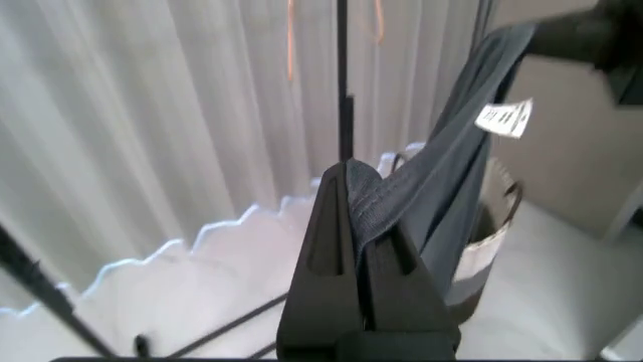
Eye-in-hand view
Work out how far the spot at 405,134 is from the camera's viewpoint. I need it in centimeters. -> Its depth is about 185.0 centimeters.
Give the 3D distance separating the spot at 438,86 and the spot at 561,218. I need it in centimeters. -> About 87.5 centimeters, straight-line.
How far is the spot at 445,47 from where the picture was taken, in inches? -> Depth: 64.9 inches.
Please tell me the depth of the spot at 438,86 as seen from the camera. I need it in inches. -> 70.3 inches from the camera.
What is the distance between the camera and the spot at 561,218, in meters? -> 1.431 meters from the camera.
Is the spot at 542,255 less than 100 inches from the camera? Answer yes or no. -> Yes
